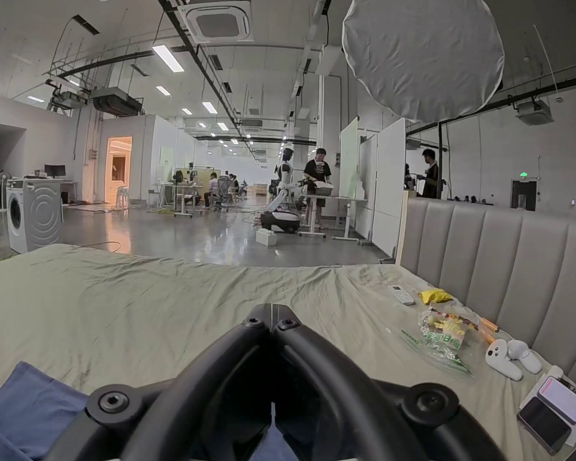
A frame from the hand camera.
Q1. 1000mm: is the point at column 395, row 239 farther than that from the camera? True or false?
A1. True.

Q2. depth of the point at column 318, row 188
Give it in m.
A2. 4.178m.

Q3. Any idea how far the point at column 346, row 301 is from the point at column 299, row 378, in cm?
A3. 72.3cm.

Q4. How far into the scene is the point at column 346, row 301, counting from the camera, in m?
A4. 0.746m.

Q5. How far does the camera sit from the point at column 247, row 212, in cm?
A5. 622.0cm.

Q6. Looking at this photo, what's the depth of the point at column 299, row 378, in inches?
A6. 2.9in.

